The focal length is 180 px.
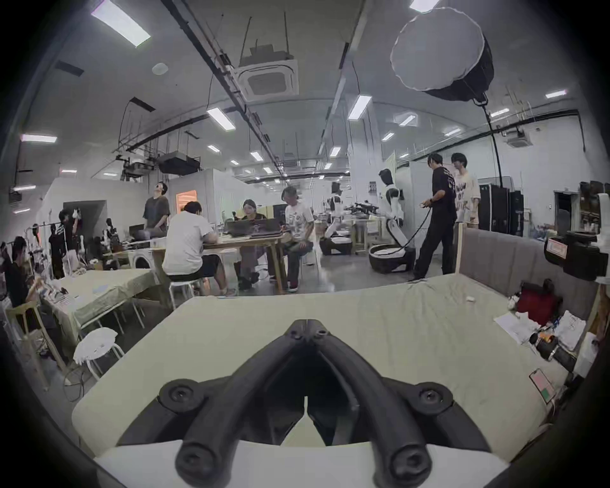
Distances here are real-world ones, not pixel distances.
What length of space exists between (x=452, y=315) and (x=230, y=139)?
831.1cm

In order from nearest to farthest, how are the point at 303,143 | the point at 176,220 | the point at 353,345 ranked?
the point at 353,345 → the point at 176,220 → the point at 303,143

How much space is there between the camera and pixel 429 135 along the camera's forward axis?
19.021 feet

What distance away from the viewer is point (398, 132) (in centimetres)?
607.9

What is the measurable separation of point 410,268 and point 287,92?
3.67m

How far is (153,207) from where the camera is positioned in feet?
7.44

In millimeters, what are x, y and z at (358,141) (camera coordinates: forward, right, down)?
(5277, 1780, -3473)

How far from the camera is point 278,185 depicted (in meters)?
8.02

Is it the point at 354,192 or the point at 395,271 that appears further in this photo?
the point at 354,192

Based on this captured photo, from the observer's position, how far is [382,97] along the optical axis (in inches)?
178.87

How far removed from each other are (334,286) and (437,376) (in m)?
1.94

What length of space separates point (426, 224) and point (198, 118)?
5618 mm

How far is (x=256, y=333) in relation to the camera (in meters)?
0.72

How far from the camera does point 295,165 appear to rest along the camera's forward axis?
808.4 cm

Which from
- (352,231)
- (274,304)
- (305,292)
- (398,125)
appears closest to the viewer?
(274,304)

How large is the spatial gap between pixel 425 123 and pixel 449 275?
7844 millimetres

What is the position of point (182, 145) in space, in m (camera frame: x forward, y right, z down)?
(5.405, -4.893, -3.923)

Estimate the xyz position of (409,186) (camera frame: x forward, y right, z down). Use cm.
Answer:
(287.5, 190.6, -106.0)

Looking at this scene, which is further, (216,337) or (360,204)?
(360,204)

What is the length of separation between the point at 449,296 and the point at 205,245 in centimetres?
210.7

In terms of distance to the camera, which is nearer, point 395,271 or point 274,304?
point 274,304

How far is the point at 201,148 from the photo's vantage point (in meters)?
6.25

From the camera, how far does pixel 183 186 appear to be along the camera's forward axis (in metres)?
5.99
